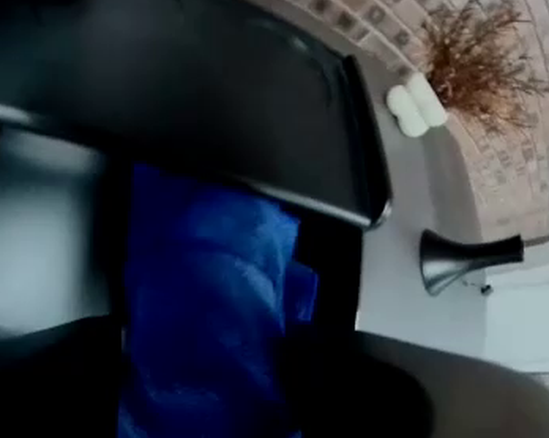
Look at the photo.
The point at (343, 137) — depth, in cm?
14.5 cm
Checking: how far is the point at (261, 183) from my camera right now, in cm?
10.1 cm
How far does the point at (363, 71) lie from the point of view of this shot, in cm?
40.3 cm
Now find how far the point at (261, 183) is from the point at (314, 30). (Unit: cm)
40.3 cm
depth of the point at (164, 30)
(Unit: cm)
9.1 cm
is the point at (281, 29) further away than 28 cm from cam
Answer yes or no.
no
